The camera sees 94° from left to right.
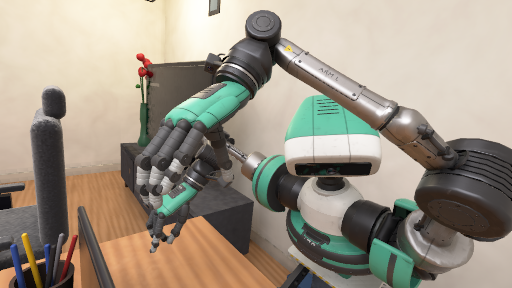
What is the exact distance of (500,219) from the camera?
24.9 cm

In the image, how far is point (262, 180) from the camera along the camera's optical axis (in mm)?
761

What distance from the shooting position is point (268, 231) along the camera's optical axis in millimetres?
2022

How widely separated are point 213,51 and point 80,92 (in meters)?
1.896

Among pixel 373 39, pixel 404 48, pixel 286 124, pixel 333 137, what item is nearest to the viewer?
pixel 333 137

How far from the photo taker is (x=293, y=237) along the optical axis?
0.722 meters

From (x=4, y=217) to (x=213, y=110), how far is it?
1.610m

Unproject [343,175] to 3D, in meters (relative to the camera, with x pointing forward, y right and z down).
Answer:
(0.559, 0.204, 0.073)

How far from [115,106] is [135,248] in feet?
10.115

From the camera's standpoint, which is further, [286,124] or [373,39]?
[286,124]

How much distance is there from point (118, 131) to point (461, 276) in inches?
150.12

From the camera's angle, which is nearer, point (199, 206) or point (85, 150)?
point (199, 206)

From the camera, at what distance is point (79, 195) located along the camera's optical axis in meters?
2.663

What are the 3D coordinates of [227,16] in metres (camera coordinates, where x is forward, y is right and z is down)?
(2.304, -0.274, -1.226)

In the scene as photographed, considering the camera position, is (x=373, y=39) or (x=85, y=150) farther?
(x=85, y=150)

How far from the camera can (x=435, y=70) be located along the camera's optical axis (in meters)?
1.087

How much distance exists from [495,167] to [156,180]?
367mm

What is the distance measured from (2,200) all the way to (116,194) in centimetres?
152.4

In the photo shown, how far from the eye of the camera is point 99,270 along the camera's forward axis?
0.377m

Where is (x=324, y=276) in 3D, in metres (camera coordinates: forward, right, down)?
(0.742, 0.212, 0.410)

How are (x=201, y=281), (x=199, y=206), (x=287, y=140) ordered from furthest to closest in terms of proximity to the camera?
(x=199, y=206)
(x=201, y=281)
(x=287, y=140)

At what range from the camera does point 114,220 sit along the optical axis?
226.2 cm

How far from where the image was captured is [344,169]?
53.9cm
